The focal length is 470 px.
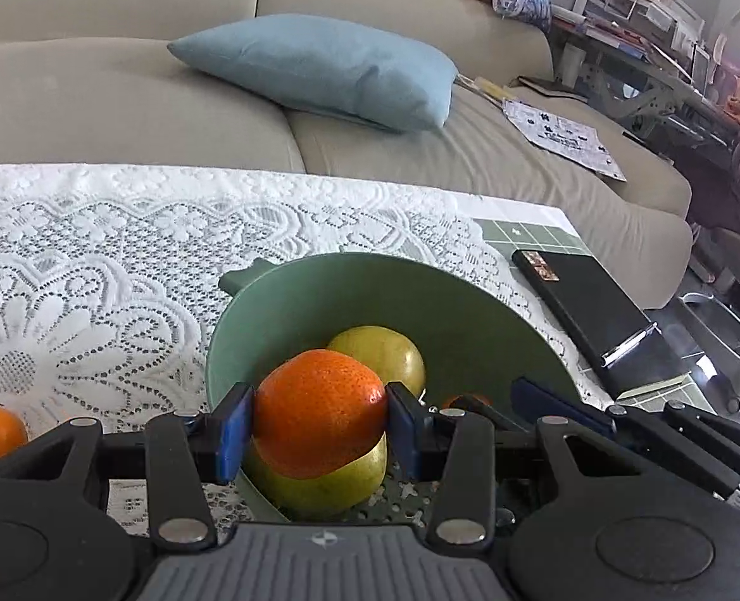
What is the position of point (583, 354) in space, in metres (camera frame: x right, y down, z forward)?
(0.203, 0.052, 0.414)

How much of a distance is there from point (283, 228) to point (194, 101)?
1.065 ft

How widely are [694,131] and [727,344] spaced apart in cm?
75.8

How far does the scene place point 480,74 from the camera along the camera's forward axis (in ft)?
4.242

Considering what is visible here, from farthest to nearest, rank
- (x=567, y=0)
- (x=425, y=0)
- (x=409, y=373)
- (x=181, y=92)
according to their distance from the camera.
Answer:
(x=567, y=0) > (x=425, y=0) > (x=181, y=92) > (x=409, y=373)

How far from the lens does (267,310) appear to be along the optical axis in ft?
0.819

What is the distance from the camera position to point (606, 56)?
53.11 inches

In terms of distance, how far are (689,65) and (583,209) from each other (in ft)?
4.126

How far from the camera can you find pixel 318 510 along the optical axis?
203mm

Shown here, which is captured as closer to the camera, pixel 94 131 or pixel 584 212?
pixel 94 131

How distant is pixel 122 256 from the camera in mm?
338

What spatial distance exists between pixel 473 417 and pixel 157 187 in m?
0.419

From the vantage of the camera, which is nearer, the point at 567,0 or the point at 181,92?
the point at 181,92

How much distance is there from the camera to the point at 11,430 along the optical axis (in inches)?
6.89

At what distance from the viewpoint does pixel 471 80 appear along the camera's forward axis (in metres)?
1.200

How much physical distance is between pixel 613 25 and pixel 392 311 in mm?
1429

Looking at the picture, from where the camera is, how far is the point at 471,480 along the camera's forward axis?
0.078 m

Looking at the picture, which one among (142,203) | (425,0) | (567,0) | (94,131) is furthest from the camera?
(567,0)

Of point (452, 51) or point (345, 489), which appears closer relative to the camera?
point (345, 489)

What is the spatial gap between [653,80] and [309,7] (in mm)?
1053

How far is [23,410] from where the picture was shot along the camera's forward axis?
21.4 cm

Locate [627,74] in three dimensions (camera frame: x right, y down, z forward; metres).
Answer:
(0.898, -0.748, 1.305)

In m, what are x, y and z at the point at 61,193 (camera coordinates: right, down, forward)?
(-0.292, -0.101, 0.371)
